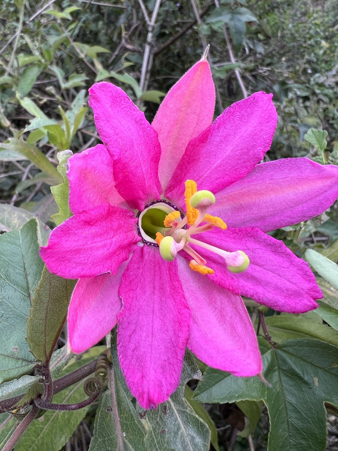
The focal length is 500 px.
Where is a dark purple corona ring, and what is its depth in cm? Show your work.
Position in the image: (147, 206)
Edges: (141, 240), (168, 200)
Span in pixels = sqrt((168 - 141)^2 + (240 - 200)^2) = 48 px
Physical span: about 1.8 cm
Distance = focal length * physical span / span in pixels = 500 * 1.8 / 48 = 18.8 cm
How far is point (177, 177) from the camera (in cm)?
17.6
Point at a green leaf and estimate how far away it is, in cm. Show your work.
Position in the image: (48, 314)
Edges: (37, 360), (57, 276)
Span in pixels = sqrt((57 - 37)^2 + (360 - 276)^2) = 86 px
Physical span: about 2.7 cm
Distance = focal length * physical span / span in pixels = 500 * 2.7 / 86 = 15.7 cm
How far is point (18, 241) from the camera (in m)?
0.19
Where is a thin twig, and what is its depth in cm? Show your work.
Position in the image: (180, 32)
Edges: (153, 55), (212, 5)
Span in pixels = sqrt((212 - 153)^2 + (55 - 5)^2) = 77 px
Physical span: about 5.9 cm
Distance = focal length * physical span / span in pixels = 500 * 5.9 / 77 = 38.3 cm
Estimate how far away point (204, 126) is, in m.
0.17
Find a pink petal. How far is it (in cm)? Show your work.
Position in the image: (152, 327)
Edges: (151, 247), (152, 407)
Span in pixels = sqrt((152 - 151)^2 + (407 - 247)^2) = 160 px
Physical span: about 4.9 cm
Distance = focal length * physical span / span in pixels = 500 * 4.9 / 160 = 15.3 cm
